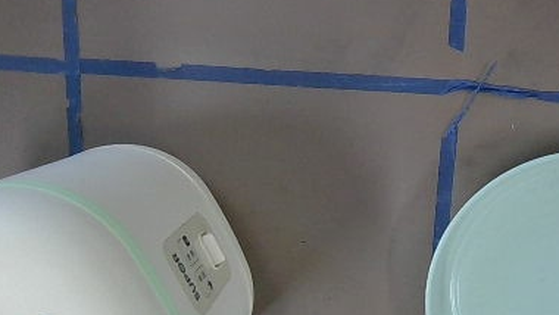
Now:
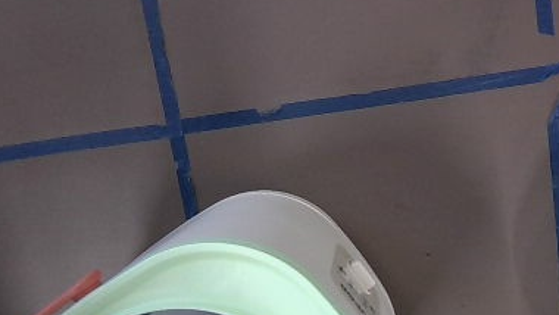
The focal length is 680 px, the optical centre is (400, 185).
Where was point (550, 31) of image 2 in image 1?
[460, 47]
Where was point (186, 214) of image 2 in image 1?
[66, 155]
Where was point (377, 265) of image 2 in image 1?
[247, 244]
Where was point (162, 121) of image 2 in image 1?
[61, 56]
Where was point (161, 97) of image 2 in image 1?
[63, 33]
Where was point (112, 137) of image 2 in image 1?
[8, 62]
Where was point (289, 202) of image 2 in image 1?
[158, 162]
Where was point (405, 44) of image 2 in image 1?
[314, 30]
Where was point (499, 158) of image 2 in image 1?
[389, 161]
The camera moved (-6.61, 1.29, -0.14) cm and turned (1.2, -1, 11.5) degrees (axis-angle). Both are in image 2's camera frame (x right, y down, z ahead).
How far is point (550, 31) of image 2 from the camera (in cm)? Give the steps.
Same point in image 1: (460, 47)
Lens distortion: small
With the camera's turn undone = (460, 47) rotated by (-1.2, 1, -11.5) degrees = (444, 51)
Shift in x = 444 - 550 = -106 px
Pixels from centre = 444 - 400 = 44 px
Depth = (focal length × move right - pixels from centre × move ahead) / shift = (680 × (-6.61) - 44 × (-0.14)) / (-106) = (-4494.8 - (-6.16)) / (-106) = -4488.64 / (-106) = 42.3 cm
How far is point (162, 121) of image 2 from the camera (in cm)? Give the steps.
Same point in image 1: (61, 56)
Lens distortion: small
With the camera's turn undone = (61, 56) rotated by (-1.2, 1, -11.5) degrees = (59, 140)
Shift in x = 59 - 162 = -103 px
Pixels from centre = 59 - 400 = -341 px
Depth = (focal length × move right - pixels from centre × move ahead) / shift = (680 × (-6.61) - (-341) × (-0.14)) / (-103) = (-4494.8 - 47.74) / (-103) = -4542.54 / (-103) = 44.1 cm
